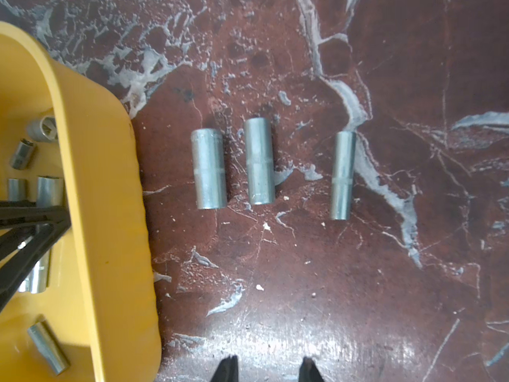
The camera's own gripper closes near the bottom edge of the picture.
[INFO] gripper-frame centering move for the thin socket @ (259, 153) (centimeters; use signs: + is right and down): (-0.5, -5.3)
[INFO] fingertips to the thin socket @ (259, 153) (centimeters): 10.9
